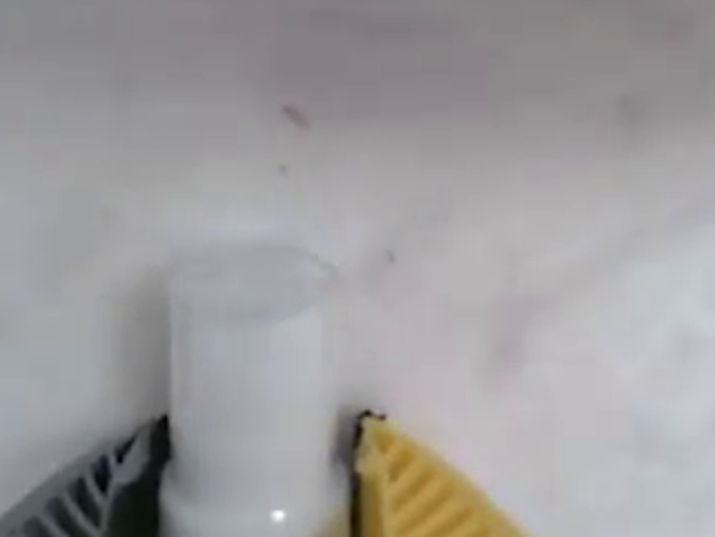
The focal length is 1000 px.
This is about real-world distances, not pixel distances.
distance from point [508, 266] to point [5, 154] is roughly 2.7 inches
From where the picture was taken, point [508, 266] is about 5.4 inches away.
The camera sees point [203, 27] at a depth of 5.0 inches.
From where the picture was taken, point [5, 154] is about 5.1 inches away.
Looking through the camera, point [640, 219] is about 5.4 inches away.
The range from the camera to point [143, 339] is 5.5 inches.
Relative to the camera, point [188, 431] sits at a depth of 4.6 inches.
